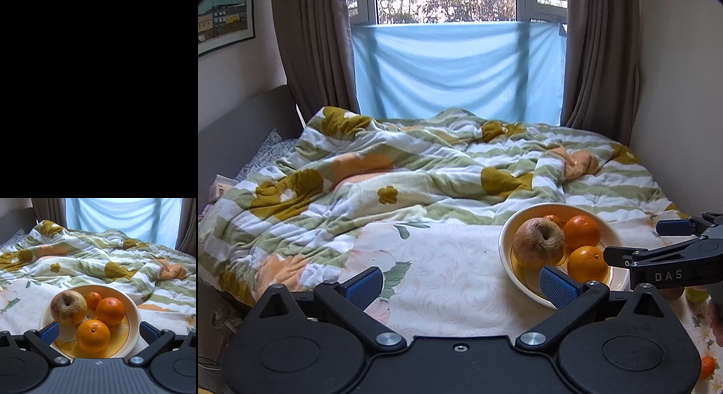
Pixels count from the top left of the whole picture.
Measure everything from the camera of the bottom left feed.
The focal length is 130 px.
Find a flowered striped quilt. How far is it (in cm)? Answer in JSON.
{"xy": [96, 262], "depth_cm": 71.7}
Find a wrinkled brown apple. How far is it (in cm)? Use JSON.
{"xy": [69, 308], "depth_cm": 22.1}
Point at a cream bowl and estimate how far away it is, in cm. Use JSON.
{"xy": [135, 307], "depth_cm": 25.0}
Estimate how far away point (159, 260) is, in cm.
72.3
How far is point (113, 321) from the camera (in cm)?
23.2
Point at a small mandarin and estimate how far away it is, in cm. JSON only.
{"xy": [93, 300], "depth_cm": 27.3}
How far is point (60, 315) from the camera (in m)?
0.215
